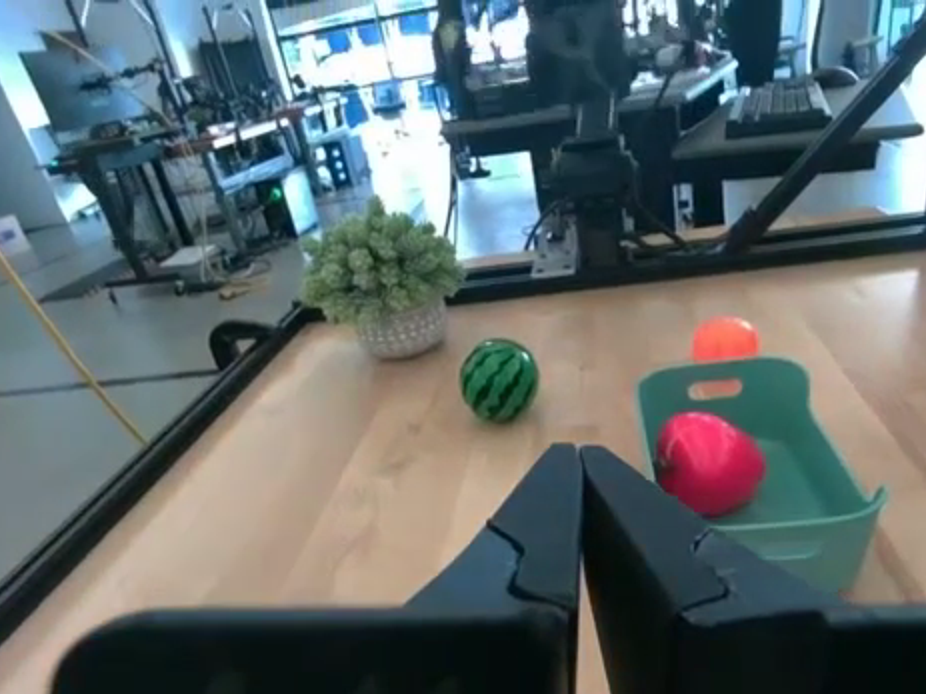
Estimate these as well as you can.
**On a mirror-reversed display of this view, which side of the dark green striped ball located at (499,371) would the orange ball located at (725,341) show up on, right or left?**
Left.

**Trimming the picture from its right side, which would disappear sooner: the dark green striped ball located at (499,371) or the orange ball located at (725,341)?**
The orange ball.

